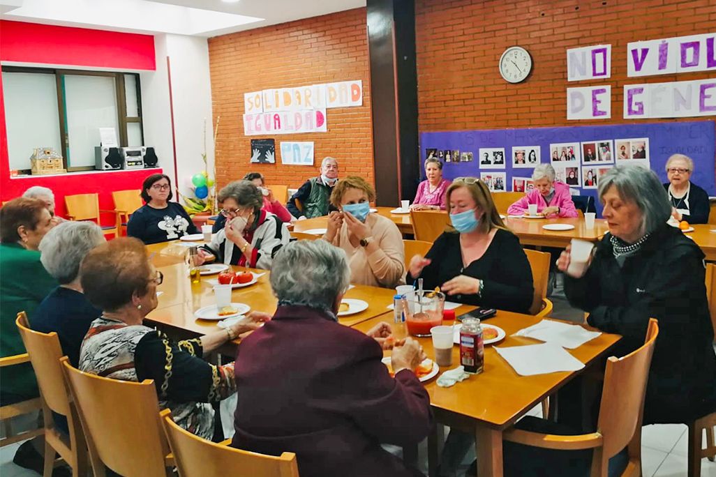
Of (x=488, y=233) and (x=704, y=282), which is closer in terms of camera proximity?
(x=704, y=282)

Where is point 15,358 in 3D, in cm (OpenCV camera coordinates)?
(-143, 50, 264)

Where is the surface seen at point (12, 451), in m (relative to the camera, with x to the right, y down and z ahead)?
(-1.81, 1.12, 3.32)

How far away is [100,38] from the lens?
880 cm

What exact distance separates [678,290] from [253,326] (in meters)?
1.59

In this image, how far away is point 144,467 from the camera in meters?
1.90

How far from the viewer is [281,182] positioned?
30.9 ft

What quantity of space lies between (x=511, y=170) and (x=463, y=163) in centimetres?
62

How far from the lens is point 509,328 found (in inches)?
98.1

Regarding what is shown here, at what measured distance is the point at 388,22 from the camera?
24.3ft

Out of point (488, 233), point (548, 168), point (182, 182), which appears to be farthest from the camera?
point (182, 182)

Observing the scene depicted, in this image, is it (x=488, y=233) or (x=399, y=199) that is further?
(x=399, y=199)

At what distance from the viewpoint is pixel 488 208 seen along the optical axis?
3.09 metres

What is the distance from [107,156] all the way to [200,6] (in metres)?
2.76

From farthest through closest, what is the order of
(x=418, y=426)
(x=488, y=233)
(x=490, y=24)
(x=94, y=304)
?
(x=490, y=24), (x=488, y=233), (x=94, y=304), (x=418, y=426)

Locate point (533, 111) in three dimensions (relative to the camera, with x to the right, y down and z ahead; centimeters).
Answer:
(195, -141, 702)

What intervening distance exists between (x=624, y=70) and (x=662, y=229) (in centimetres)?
454

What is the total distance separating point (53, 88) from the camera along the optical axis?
883 centimetres

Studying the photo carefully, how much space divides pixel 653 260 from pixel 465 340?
88 centimetres

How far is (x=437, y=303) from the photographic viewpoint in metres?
2.40

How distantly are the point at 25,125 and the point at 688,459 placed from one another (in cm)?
877

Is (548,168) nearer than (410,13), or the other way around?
(548,168)

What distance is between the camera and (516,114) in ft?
23.4
